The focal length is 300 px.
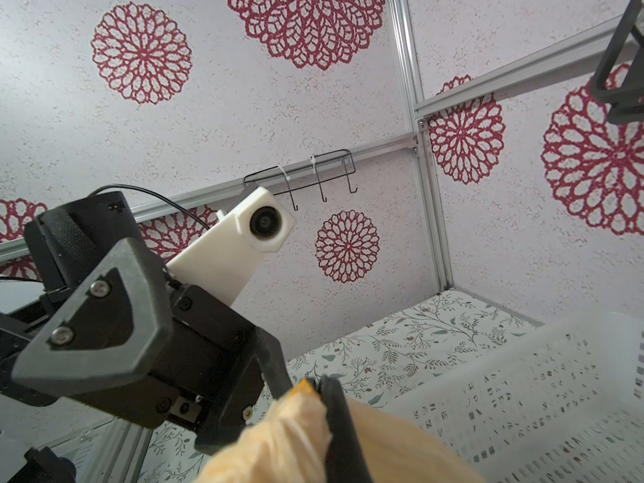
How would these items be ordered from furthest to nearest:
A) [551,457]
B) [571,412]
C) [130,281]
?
[571,412], [551,457], [130,281]

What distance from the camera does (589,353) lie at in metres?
0.388

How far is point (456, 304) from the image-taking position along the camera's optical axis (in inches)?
26.96

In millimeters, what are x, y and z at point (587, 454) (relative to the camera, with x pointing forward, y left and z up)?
(341, -292, -218)

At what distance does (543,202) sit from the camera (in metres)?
0.510

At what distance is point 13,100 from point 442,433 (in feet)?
2.682

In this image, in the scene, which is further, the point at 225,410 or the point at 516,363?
the point at 516,363

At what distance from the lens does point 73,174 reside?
0.547 m

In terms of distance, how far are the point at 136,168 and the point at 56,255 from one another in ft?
1.501

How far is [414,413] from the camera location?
336 millimetres

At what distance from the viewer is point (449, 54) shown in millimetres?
591

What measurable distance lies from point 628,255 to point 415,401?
1.212ft

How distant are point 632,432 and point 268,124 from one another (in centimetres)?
70.2

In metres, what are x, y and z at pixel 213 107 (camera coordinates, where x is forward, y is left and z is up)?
(0.598, 0.224, 0.257)

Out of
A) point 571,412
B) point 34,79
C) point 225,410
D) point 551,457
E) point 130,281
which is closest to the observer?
point 130,281

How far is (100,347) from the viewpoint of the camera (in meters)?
0.123

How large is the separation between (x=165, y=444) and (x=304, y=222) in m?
0.466

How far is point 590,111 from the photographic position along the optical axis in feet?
1.339

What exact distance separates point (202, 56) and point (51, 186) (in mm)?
363

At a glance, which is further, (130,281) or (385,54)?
(385,54)

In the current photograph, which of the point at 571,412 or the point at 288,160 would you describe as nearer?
the point at 571,412

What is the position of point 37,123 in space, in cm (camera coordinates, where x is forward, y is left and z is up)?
(51.9, 51.2, 19.8)

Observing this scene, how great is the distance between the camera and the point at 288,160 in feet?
2.167
